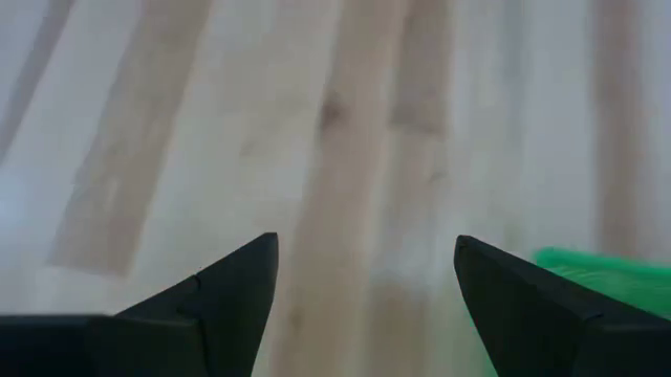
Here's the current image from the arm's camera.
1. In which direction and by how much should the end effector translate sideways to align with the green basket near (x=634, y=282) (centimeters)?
Estimate: 11.9 centimeters to the right.
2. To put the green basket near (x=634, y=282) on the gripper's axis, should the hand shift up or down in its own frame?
Go down.
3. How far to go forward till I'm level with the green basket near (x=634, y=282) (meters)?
Approx. 0.028 meters.
